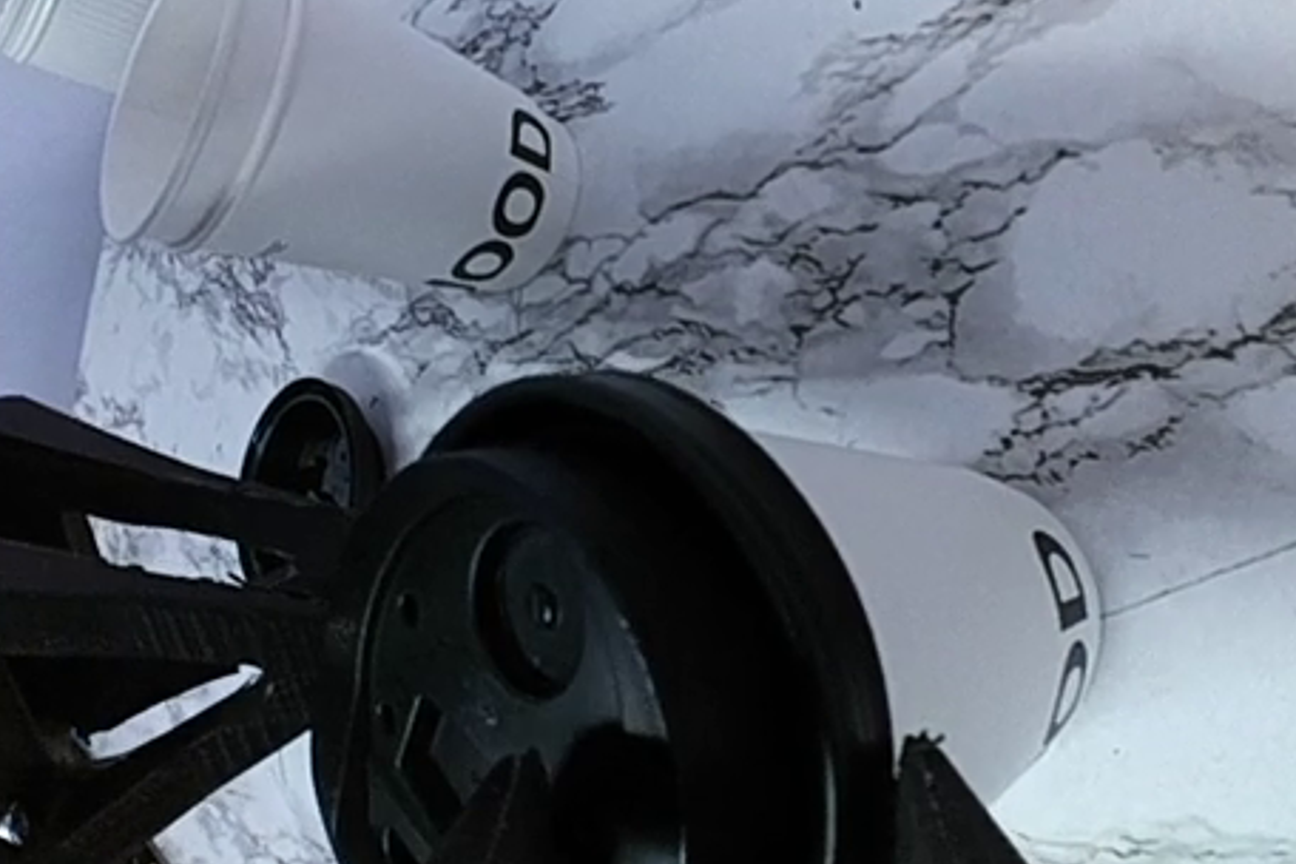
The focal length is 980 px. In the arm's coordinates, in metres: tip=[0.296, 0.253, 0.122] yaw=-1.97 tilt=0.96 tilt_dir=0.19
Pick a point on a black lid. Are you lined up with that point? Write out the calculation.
Black lid: at (598, 586)
Going straight down, the gripper lands at: (720, 798)
Offset right in the image ≈ -0.004 m
Offset up in the image ≈ 0.022 m
Image right, in the arm's axes = (cos(yaw), sin(yaw)) = (cos(-1.97), sin(-1.97)) = (-0.389, -0.921)
Image up, in the arm's axes = (-sin(yaw), cos(yaw)) = (0.921, -0.389)
Move = offset right × image right + offset up × image up = -0.004 × (-0.389, -0.921) + 0.022 × (0.921, -0.389) = (0.022, -0.005) m
New position = tip + move = (0.296, 0.253) + (0.022, -0.005) = (0.318, 0.248) m
Distance to move = √(0.022² + (-0.005)²) = 0.023 m
Lined up (within 0.02 m)? 0.023 ≥ 0.02, so no
